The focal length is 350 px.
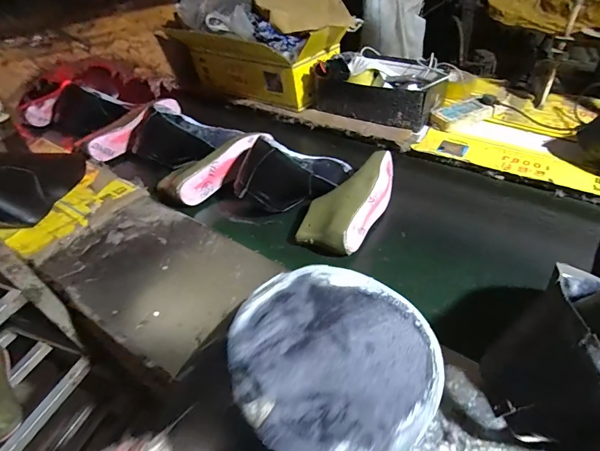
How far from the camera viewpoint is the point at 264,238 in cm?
68.6

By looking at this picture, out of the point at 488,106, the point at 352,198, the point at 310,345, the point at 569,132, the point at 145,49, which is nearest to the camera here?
the point at 310,345

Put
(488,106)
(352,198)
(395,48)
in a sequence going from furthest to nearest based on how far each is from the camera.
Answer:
1. (395,48)
2. (488,106)
3. (352,198)

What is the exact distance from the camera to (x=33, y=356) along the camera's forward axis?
28.84 inches

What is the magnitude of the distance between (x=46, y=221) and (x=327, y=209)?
1.726ft

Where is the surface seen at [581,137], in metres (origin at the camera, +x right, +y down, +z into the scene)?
(0.613, -0.192, 0.694)

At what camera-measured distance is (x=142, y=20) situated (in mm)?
1083

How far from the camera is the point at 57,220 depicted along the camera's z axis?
2.374 ft

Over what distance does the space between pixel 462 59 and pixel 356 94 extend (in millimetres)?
1621

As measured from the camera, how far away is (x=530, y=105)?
0.914 meters

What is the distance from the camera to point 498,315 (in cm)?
47.0

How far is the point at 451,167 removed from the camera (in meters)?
0.769

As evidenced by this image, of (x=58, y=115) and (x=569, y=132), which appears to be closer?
(x=569, y=132)

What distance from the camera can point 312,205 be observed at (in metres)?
0.682

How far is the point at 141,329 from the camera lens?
528 millimetres

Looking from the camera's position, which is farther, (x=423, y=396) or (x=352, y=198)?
(x=352, y=198)

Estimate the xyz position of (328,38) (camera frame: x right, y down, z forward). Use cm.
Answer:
(8.1, -49.4, 92.6)

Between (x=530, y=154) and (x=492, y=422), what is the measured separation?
0.611m

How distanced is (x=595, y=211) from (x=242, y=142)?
73.6 cm

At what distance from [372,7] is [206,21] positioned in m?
0.854

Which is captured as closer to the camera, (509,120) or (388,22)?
(509,120)

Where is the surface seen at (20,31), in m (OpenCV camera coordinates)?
(-0.686, -0.484, 0.968)

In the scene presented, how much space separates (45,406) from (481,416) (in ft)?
2.301
